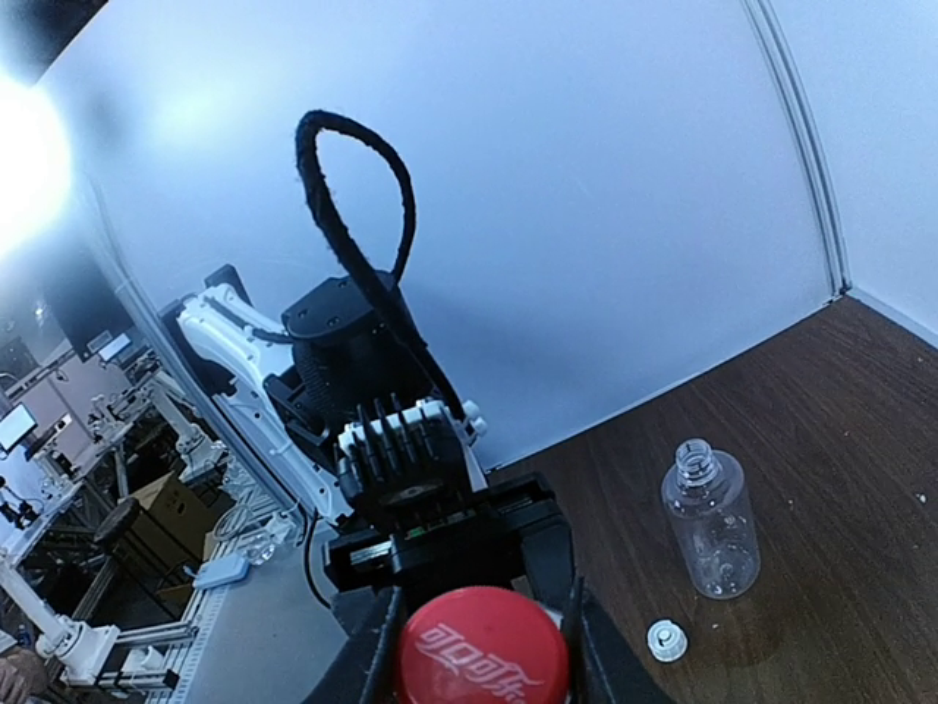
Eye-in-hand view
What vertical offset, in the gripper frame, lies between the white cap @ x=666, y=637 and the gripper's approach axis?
Down by 28.3 cm
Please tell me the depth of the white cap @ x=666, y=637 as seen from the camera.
~35.7 cm
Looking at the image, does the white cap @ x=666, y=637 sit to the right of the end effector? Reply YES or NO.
YES
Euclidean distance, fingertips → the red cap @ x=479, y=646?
~2.4 cm
